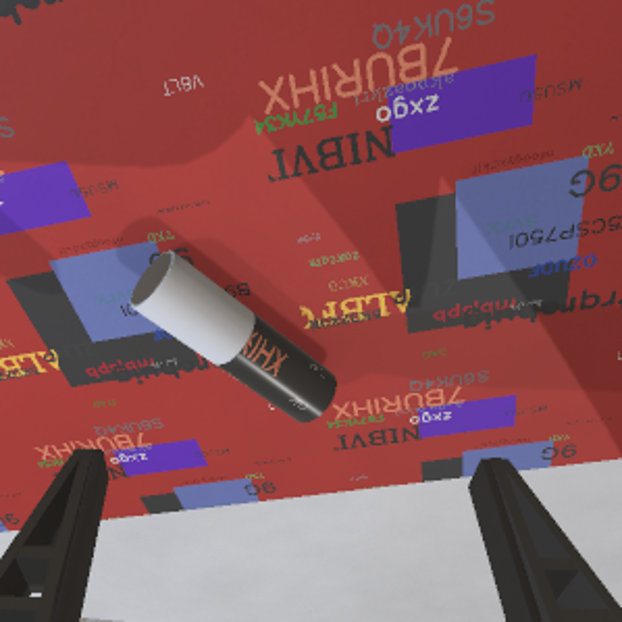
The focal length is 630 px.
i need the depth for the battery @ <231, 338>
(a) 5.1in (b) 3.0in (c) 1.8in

a

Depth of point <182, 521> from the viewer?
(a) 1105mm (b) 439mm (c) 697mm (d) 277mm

d

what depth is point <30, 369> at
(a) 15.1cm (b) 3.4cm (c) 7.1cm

a

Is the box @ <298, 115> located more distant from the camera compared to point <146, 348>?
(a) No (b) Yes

a

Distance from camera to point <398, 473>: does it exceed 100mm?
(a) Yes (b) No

a

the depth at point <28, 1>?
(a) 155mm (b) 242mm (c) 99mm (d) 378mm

c

